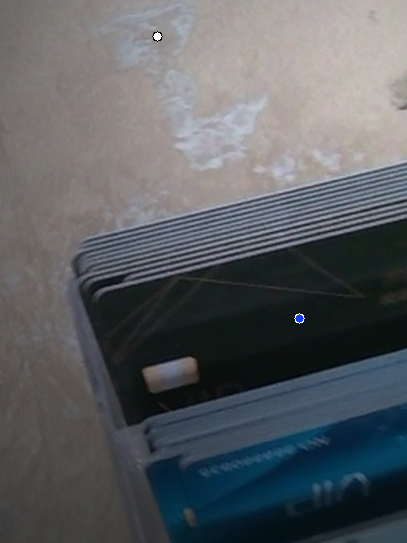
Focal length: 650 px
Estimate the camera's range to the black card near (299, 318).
I'd estimate 135 millimetres.
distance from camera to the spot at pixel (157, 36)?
The spot at pixel (157, 36) sits about 210 millimetres away.
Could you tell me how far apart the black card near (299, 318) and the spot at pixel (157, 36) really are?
Roughly 118 millimetres in a straight line.
